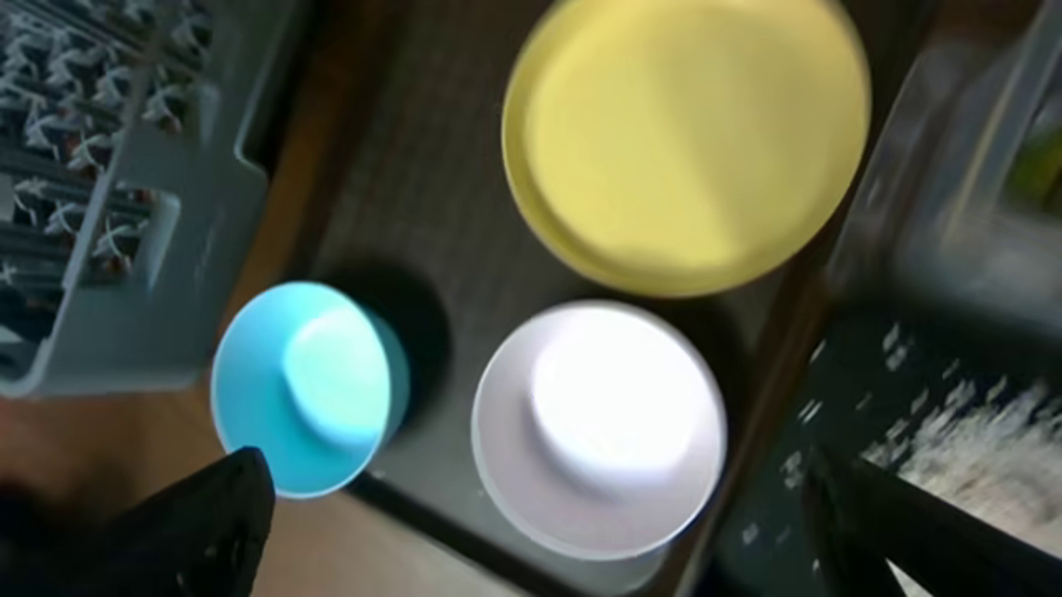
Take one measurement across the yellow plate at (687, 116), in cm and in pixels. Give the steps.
Physical span ≈ 18.3 cm
Edge pixels: (503, 148), (862, 148)
Span in the image = 862 − 503 = 359 px
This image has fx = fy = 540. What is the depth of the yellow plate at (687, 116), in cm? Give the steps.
Distance = focal length × physical span ÷ span in the image = 540 × 18.3 ÷ 359 = 27.5 cm
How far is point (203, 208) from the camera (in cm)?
33.6
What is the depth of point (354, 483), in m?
0.338
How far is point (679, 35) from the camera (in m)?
0.300
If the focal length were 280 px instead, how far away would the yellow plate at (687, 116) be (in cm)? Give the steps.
Distance = focal length × physical span ÷ span in the image = 280 × 18.3 ÷ 359 = 14.3 cm
